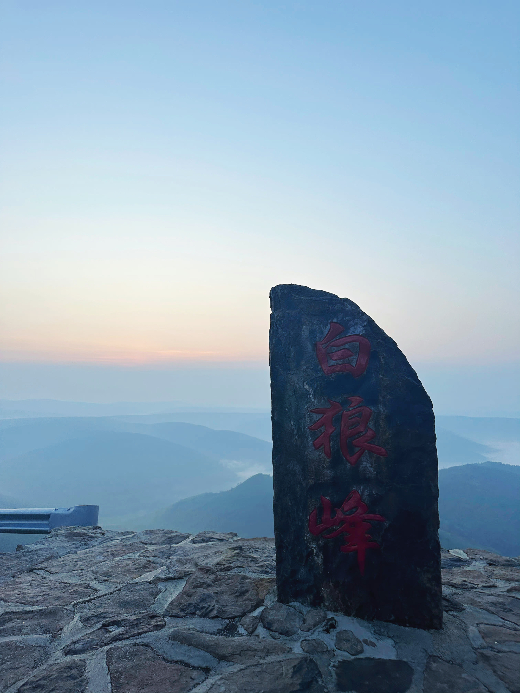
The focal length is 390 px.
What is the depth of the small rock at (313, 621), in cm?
318.2
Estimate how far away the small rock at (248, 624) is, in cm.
317.0
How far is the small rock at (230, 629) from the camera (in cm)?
308.4
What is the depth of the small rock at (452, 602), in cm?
343.4
